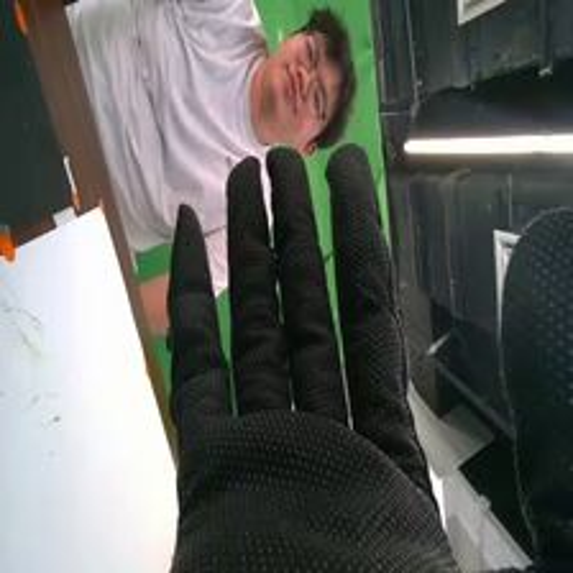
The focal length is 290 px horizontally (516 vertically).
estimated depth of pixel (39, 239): 25.8 centimetres
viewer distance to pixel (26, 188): 25.1 centimetres
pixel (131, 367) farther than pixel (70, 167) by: 7.2 centimetres
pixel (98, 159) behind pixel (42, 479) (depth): 17.7 centimetres
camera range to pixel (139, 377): 41.5 centimetres
